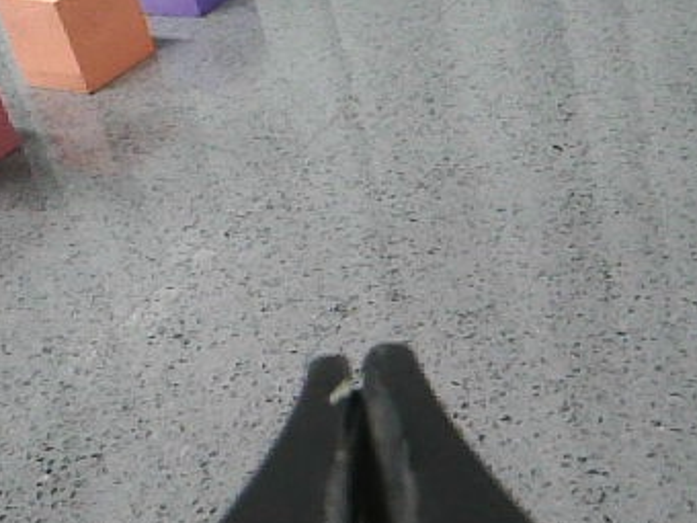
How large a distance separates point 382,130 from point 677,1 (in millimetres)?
182

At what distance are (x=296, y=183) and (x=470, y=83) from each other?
0.359 ft

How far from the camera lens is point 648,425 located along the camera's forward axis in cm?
30.0

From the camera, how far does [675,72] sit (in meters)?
0.46

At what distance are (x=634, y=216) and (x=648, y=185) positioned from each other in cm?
2.1

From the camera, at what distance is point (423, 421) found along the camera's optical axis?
0.10 m

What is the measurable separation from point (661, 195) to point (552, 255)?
5.3 centimetres

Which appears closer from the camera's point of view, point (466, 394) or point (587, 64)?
point (466, 394)

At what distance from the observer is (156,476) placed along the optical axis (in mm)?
328

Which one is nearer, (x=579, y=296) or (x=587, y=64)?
(x=579, y=296)

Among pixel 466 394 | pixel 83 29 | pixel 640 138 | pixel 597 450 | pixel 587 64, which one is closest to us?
pixel 597 450

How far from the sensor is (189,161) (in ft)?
1.61

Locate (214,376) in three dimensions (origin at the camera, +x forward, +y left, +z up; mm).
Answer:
(359, 47, -40)

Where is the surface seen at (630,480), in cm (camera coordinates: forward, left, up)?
(28.7, -7.8, -6.0)

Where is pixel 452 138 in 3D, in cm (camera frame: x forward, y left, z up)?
(45.7, -4.8, 5.6)

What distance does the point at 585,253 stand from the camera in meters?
0.37

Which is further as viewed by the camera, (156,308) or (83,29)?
(83,29)

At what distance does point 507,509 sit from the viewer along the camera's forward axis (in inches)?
3.23

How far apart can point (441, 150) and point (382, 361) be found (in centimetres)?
34.5

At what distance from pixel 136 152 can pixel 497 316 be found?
236mm

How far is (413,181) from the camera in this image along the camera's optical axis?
434 mm

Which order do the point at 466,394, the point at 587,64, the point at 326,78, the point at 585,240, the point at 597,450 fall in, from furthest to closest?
1. the point at 326,78
2. the point at 587,64
3. the point at 585,240
4. the point at 466,394
5. the point at 597,450

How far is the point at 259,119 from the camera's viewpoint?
1.676 feet
